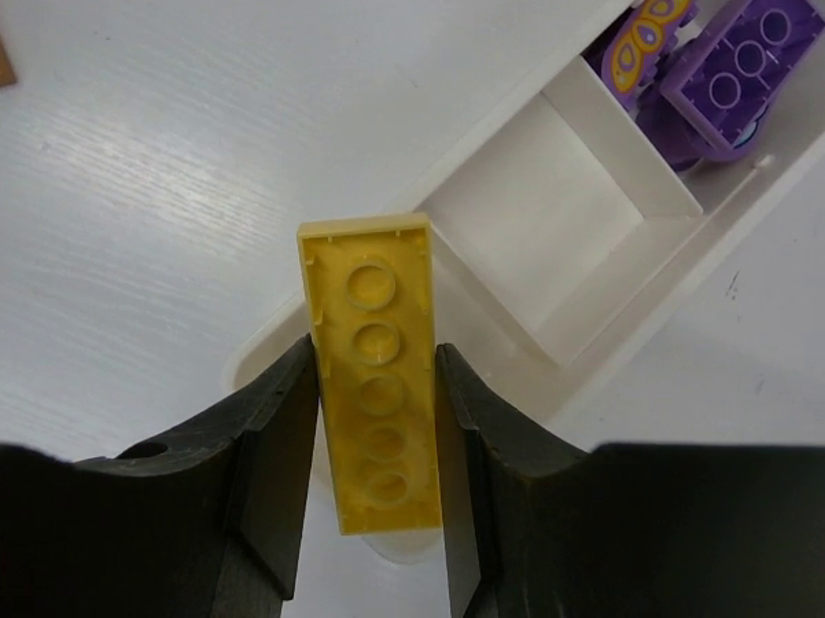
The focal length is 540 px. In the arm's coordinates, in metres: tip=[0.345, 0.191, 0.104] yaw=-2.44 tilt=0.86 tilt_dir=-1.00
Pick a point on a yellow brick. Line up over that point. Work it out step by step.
Yellow brick: pixel (369, 302)
Spot straight below the gripper: (376, 353)
Gap right in the picture ≈ -0.003 m
Gap up in the picture ≈ 0.015 m
Picture right, in the arm's axes = (cos(yaw), sin(yaw)) = (cos(-2.44), sin(-2.44)) = (-0.764, -0.645)
Picture up, in the arm's axes = (-sin(yaw), cos(yaw)) = (0.645, -0.764)
Move = gap right · picture right + gap up · picture up = -0.003 · (-0.764, -0.645) + 0.015 · (0.645, -0.764) = (0.012, -0.010) m
Target = tip + move = (0.345, 0.191) + (0.012, -0.010) = (0.357, 0.181) m
Distance to move = √(0.012² + (-0.010)²) = 0.016 m
Lined up to begin with (within 0.02 m)? 0.016 < 0.02, so yes
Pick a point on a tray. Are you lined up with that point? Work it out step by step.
Tray: pixel (537, 220)
Spot straight below the gripper: (376, 353)
Gap right in the picture ≈ 0.081 m
Gap up in the picture ≈ 0.047 m
Picture right, in the arm's axes = (cos(yaw), sin(yaw)) = (cos(-2.44), sin(-2.44)) = (-0.764, -0.645)
Picture up, in the arm's axes = (-sin(yaw), cos(yaw)) = (0.645, -0.764)
Move = gap right · picture right + gap up · picture up = 0.081 · (-0.764, -0.645) + 0.047 · (0.645, -0.764) = (-0.032, -0.088) m
Target = tip + move = (0.345, 0.191) + (-0.032, -0.088) = (0.313, 0.103) m
Distance to move = √((-0.032)² + (-0.088)²) = 0.094 m
Lined up (within 0.02 m)? 0.094 ≥ 0.02, so no
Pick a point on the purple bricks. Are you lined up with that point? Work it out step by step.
Purple bricks: pixel (736, 76)
Spot straight below the gripper: (376, 353)
Gap right in the picture ≈ 0.135 m
Gap up in the picture ≈ 0.094 m
Picture right, in the arm's axes = (cos(yaw), sin(yaw)) = (cos(-2.44), sin(-2.44)) = (-0.764, -0.645)
Picture up, in the arm's axes = (-sin(yaw), cos(yaw)) = (0.645, -0.764)
Move = gap right · picture right + gap up · picture up = 0.135 · (-0.764, -0.645) + 0.094 · (0.645, -0.764) = (-0.043, -0.159) m
Target = tip + move = (0.345, 0.191) + (-0.043, -0.159) = (0.302, 0.032) m
Distance to move = √((-0.043)² + (-0.159)²) = 0.165 m
Lined up (within 0.02 m)? 0.165 ≥ 0.02, so no
